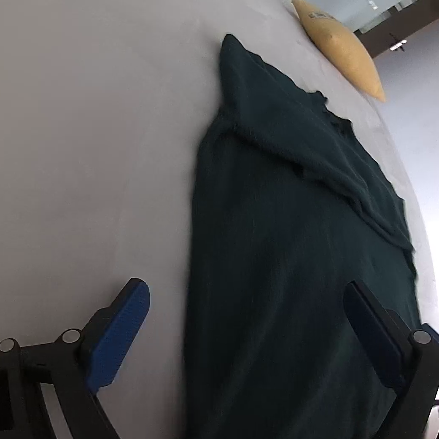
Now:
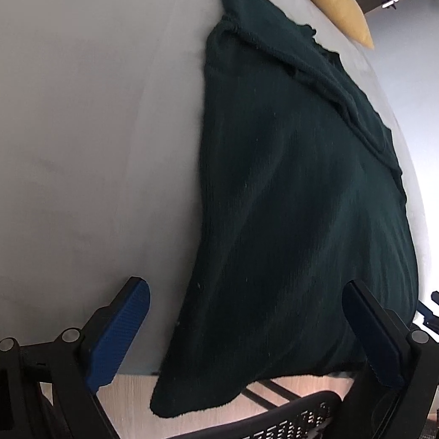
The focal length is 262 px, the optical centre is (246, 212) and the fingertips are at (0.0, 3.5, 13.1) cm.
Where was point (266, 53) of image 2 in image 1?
[270, 153]
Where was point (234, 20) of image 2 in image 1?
[232, 117]
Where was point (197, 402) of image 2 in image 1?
out of view
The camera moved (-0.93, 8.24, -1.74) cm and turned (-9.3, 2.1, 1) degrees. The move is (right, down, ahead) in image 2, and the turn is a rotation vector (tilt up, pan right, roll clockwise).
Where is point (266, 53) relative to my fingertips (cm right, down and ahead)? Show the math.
Same point in image 1: (270, 153)
Lens distortion: too large to triangulate
Estimated depth ≈ 26.7 cm
Right of the camera ≈ 2.3 cm
Down from the camera ≈ -18.8 cm
From the fingertips = (right, down, depth) − fingertips = (2.3, -18.8, 26.7) − (0.0, 3.5, 13.1) = (2.3, -22.3, 13.6) cm
Would the fingertips close on that exact spot? no
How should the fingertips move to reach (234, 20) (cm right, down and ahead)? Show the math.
Same point in image 1: (232, 117)
Lens distortion: too large to triangulate
Estimated depth ≈ 22.9 cm
Right of the camera ≈ -1.4 cm
Down from the camera ≈ -20.9 cm
From the fingertips = (right, down, depth) − fingertips = (-1.4, -20.9, 22.9) − (0.0, 3.5, 13.1) = (-1.4, -24.4, 9.8) cm
Would the fingertips close on that exact spot? no
